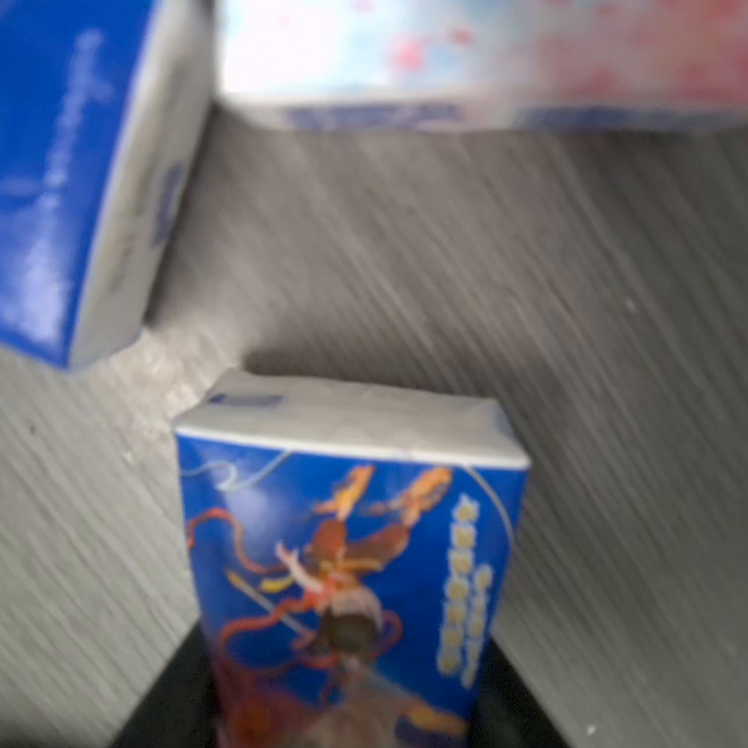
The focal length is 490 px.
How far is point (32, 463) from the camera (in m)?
0.103
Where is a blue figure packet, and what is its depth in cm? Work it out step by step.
Location: (346, 521)
Edge pixels: (194, 579), (502, 579)
Size in the image = 502 - 194 = 308 px
Physical size ≈ 4.0 cm
Distance = focal length × physical size / size in the image = 490 × 4.0 / 308 = 6.4 cm
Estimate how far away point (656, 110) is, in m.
0.061
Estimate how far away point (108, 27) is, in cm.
6.0
